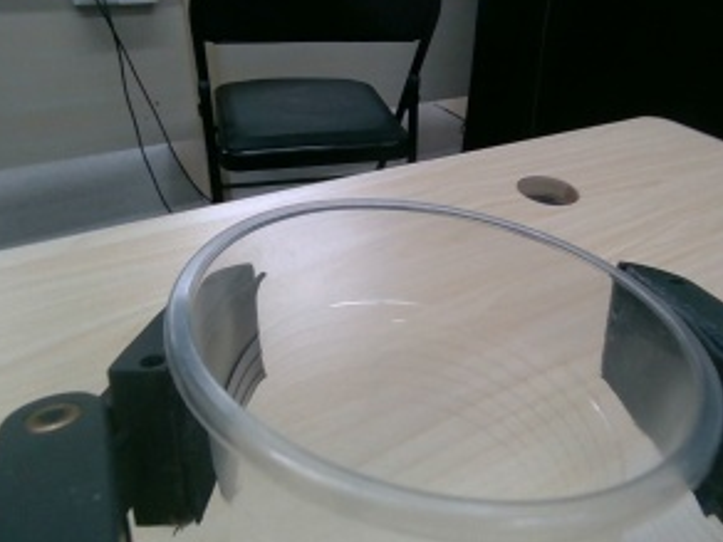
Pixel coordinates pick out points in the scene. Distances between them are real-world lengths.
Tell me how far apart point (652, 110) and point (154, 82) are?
112.9 cm

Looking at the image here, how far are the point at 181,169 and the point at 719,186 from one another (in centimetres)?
122.9

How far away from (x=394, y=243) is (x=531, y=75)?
145.5 centimetres

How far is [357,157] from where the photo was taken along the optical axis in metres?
1.097

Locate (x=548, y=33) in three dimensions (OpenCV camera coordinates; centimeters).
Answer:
(48.5, -61.7, 136.6)

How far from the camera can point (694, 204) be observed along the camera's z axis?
417 millimetres

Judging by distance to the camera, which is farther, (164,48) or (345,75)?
(345,75)

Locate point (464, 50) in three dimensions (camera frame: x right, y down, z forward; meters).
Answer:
(0.324, -0.695, 1.673)

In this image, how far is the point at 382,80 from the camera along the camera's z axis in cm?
156.0

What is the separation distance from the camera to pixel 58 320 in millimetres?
283

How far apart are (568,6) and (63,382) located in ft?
4.644

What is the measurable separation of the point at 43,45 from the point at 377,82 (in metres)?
0.833

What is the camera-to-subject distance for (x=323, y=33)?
95.0 cm

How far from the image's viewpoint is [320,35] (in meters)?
0.951

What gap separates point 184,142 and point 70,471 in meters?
1.431

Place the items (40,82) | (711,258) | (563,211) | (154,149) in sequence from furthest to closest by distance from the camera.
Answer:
(154,149), (40,82), (563,211), (711,258)

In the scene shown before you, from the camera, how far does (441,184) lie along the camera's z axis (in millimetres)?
424

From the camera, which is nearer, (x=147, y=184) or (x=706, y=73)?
(x=706, y=73)

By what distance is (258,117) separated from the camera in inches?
43.77

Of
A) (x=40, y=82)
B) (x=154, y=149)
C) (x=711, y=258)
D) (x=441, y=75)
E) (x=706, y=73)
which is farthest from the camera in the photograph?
(x=441, y=75)

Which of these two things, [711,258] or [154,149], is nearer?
[711,258]

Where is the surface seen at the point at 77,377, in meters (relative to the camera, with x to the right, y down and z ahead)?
(-0.131, 0.049, 0.253)

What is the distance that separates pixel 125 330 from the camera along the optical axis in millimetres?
279
